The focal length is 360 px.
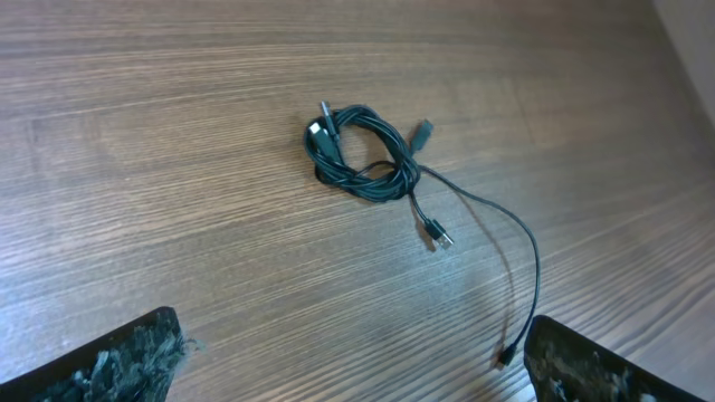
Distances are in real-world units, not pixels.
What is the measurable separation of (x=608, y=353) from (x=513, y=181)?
368 mm

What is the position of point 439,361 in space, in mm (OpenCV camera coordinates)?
(72, 140, 317)

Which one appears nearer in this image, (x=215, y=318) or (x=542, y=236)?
(x=215, y=318)

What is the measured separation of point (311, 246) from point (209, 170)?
0.10 m

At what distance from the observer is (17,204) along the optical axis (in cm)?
22.9

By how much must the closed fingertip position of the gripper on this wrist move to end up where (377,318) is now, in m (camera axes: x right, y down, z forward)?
(0.017, 0.064, 0.209)

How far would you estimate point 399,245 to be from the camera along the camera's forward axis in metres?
0.33

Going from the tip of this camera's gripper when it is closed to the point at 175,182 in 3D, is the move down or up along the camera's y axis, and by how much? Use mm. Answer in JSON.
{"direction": "up", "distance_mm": 48}

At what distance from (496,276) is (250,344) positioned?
24.4cm

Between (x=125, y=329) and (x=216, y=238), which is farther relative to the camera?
(x=216, y=238)

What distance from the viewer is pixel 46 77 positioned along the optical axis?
254 mm

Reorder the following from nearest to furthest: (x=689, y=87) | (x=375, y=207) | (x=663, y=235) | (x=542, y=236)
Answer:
(x=375, y=207) → (x=542, y=236) → (x=663, y=235) → (x=689, y=87)

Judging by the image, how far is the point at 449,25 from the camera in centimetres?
43.9

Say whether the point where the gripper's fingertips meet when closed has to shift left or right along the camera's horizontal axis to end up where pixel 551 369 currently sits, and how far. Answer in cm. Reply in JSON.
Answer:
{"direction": "right", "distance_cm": 4.6}

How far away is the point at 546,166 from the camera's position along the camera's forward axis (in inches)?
17.35

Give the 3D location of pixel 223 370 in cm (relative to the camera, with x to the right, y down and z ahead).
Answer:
(-9.3, 11.7, 25.1)

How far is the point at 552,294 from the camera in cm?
39.1

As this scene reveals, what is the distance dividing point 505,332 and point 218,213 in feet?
0.95

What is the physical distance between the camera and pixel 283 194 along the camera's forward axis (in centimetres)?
30.1

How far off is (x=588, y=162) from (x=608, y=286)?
0.527ft

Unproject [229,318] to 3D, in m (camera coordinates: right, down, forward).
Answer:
(-0.093, 0.084, 0.261)

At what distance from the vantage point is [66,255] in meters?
0.23

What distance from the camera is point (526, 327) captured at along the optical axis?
14.03 inches

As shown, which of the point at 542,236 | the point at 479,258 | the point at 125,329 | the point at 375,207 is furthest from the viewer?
the point at 542,236

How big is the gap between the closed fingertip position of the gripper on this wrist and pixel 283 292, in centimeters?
19.7

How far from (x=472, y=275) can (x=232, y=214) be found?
23.0 cm

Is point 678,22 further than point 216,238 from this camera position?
Yes
